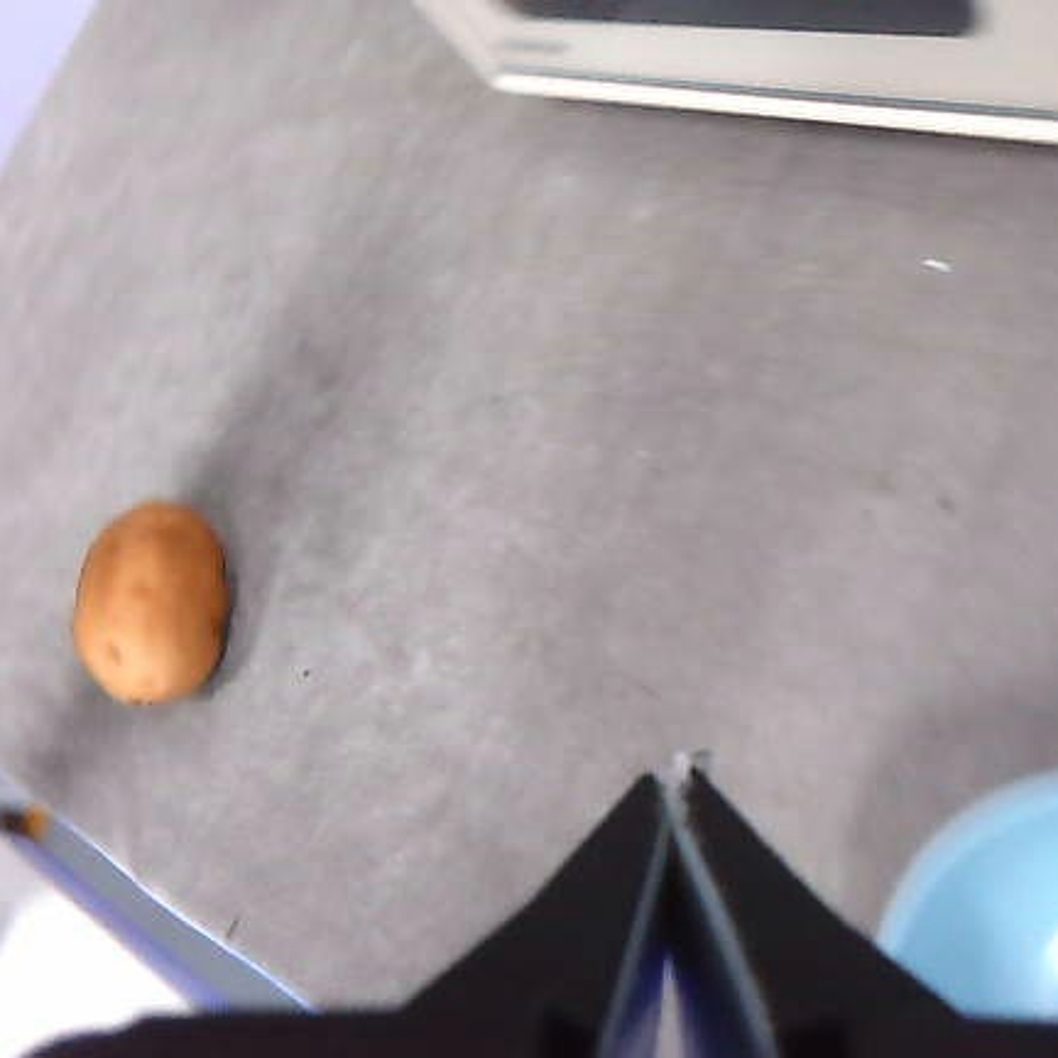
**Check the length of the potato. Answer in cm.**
9.0cm.

